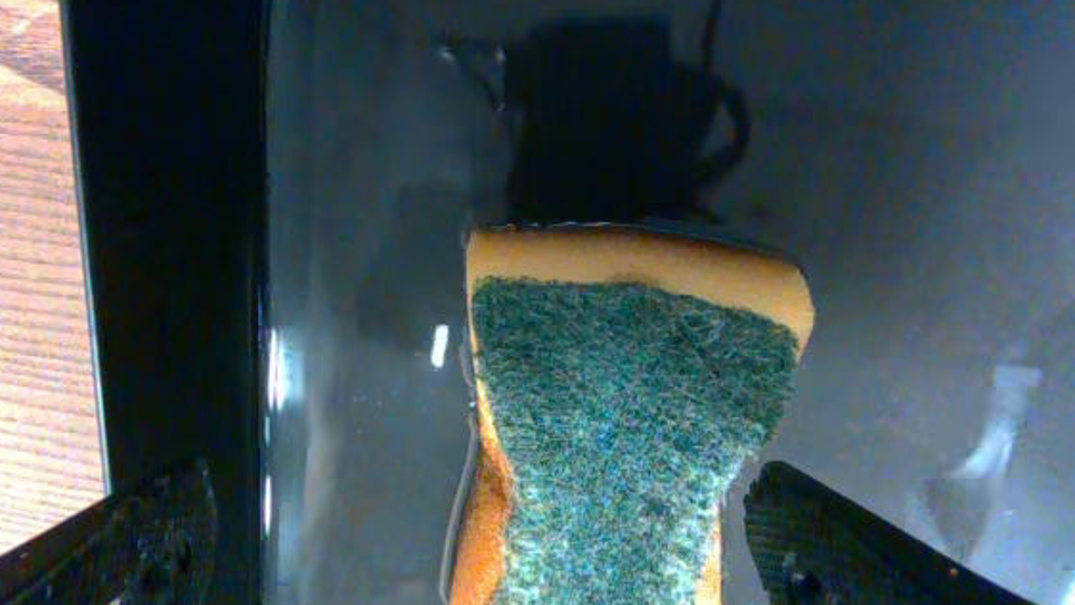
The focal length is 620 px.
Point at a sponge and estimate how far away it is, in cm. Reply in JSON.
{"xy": [639, 328], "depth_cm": 9.5}
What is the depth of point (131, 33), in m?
0.09
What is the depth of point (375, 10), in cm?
11.1
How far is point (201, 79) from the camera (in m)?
0.10
